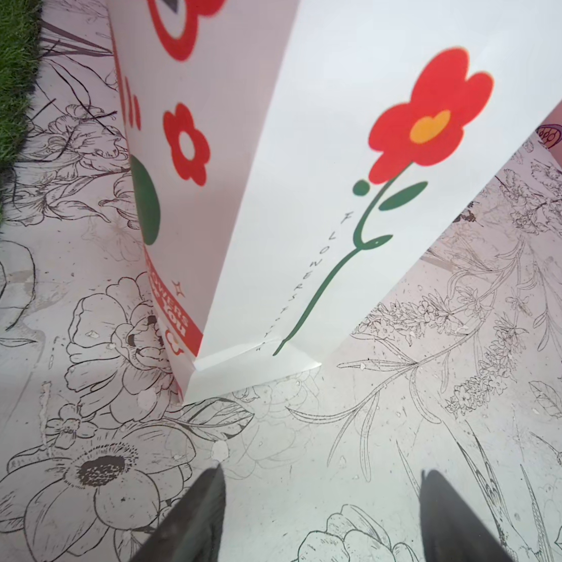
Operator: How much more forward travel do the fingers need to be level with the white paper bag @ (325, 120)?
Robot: 0.026 metres
